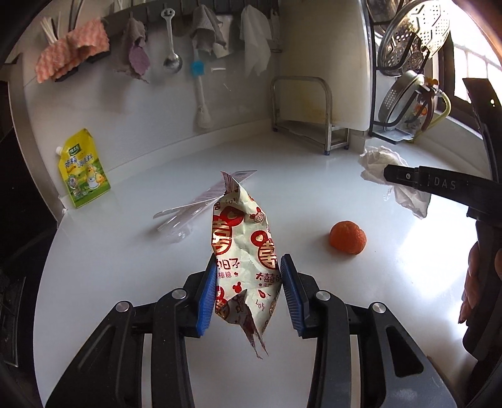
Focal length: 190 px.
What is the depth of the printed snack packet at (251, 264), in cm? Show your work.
Physical size ≈ 3.7 cm
Edges: (217, 266), (277, 263)
Size in the image = √((277 − 217)² + (266 − 263)²) = 60 px
Distance from the camera = focal length × physical size / size in the image = 190 × 3.7 / 60 = 11.7 cm
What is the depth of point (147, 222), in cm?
27.6
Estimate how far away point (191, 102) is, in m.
0.407
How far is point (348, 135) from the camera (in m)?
0.383
